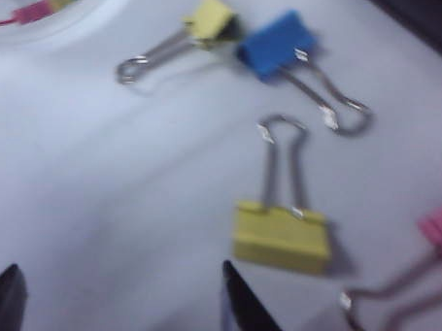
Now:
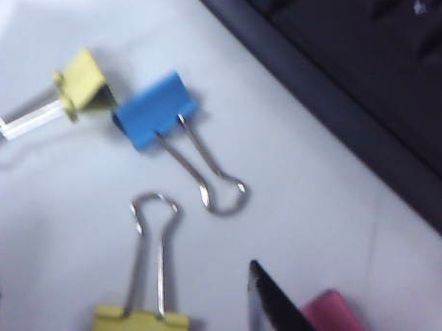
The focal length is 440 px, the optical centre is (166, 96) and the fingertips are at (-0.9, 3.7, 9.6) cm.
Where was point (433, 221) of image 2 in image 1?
out of view
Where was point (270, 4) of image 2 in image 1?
out of view
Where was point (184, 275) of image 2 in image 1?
[315, 182]
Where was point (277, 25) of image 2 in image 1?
out of view
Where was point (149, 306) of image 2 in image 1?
[285, 206]
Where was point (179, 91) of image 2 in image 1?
[296, 28]
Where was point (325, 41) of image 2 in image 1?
out of view
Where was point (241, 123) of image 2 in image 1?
[359, 57]
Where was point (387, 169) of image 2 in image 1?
out of view
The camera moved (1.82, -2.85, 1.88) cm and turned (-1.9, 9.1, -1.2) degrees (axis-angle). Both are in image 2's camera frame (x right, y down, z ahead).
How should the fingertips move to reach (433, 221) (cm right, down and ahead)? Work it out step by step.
In image 1: out of view, so can't triangulate
Estimated depth ≈ 12.8 cm
Right of the camera = (x - centre x) * depth / focal length = (433 - 166) * 12.8 / 440 = 7.8 cm
Down from the camera = (y - centre y) * depth / focal length = (221 - 96) * 12.8 / 440 = 3.6 cm
Offset = (right, down, depth) - fingertips = (7.8, 3.6, 12.8) - (-0.9, 3.7, 9.6) = (8.7, -0.1, 3.2) cm
Between the fingers? no
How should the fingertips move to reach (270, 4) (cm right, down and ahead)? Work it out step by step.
In image 1: out of view, so can't triangulate
Estimated depth ≈ 15.1 cm
Right of the camera = (x - centre x) * depth / focal length = (270 - 166) * 15.1 / 440 = 3.6 cm
Down from the camera = (y - centre y) * depth / focal length = (4 - 96) * 15.1 / 440 = -3.2 cm
Offset = (right, down, depth) - fingertips = (3.6, -3.2, 15.1) - (-0.9, 3.7, 9.6) = (4.5, -6.9, 5.5) cm
Between the fingers? no
